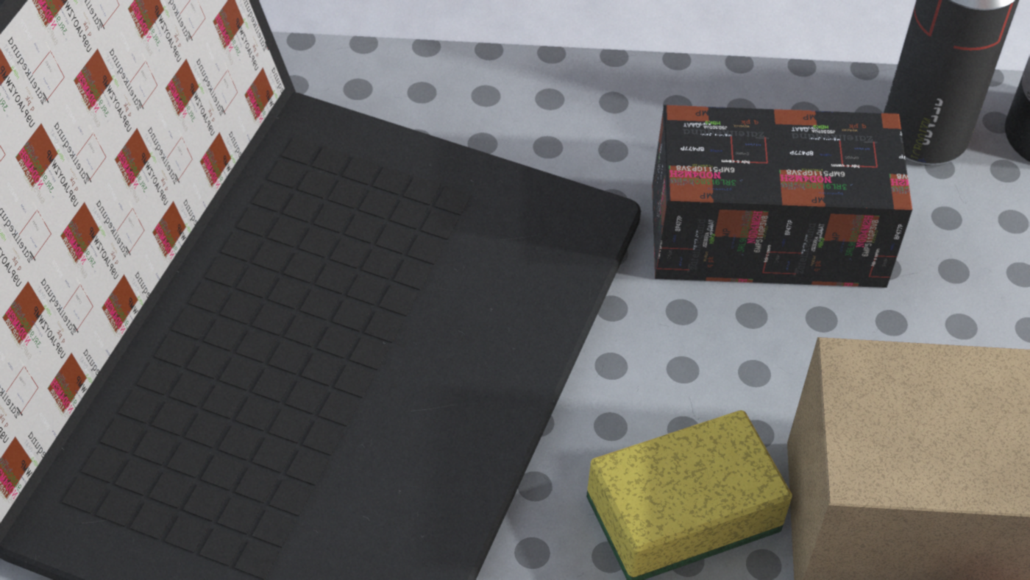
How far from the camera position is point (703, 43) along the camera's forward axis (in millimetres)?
2114

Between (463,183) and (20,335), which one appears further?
(463,183)

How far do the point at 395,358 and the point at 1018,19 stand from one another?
1.424 meters

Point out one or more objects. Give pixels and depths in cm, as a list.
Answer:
- laptop (264,310): 96.4 cm

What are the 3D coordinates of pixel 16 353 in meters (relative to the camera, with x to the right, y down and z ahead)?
(-0.240, 0.031, 0.866)

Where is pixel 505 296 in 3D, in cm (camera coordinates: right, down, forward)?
(-0.5, 0.4, 97.6)

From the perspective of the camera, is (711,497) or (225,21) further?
(225,21)

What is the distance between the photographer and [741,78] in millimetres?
1097

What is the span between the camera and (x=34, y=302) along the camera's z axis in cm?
87.3

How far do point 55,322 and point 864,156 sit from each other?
0.432m

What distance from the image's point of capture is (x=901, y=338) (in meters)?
0.983

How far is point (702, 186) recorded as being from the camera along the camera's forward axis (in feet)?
3.125

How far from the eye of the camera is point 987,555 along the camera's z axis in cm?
83.7

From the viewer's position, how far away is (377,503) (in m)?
0.897

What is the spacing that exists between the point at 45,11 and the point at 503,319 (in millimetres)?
286

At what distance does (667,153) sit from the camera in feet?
3.168

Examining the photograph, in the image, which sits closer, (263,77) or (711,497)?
(711,497)

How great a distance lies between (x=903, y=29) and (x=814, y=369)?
135.5 centimetres
